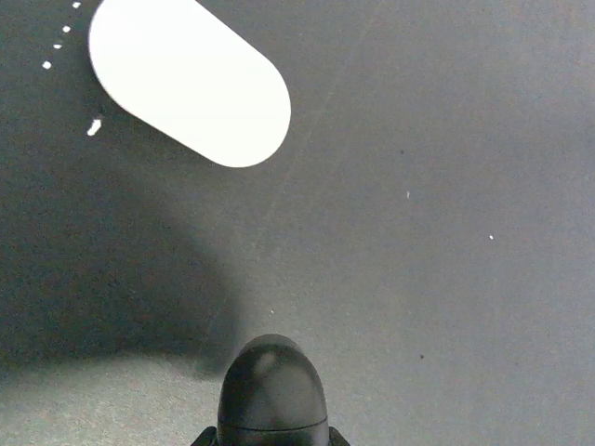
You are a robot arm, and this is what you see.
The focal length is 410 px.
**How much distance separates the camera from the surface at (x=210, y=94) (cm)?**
12.3

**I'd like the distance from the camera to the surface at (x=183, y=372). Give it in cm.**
13.5

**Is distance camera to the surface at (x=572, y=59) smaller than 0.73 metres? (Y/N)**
Y.

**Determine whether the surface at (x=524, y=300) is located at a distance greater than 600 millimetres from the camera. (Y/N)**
N.

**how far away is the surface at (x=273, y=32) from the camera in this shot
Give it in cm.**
16.1

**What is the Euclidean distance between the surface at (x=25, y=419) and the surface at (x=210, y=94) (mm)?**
107

